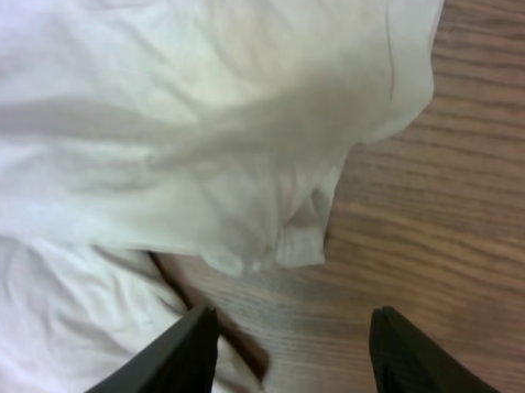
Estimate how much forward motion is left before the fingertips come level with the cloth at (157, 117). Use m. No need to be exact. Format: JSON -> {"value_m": 0.14}
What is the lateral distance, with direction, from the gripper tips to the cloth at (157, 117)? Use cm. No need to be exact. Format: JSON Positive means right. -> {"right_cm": -8}
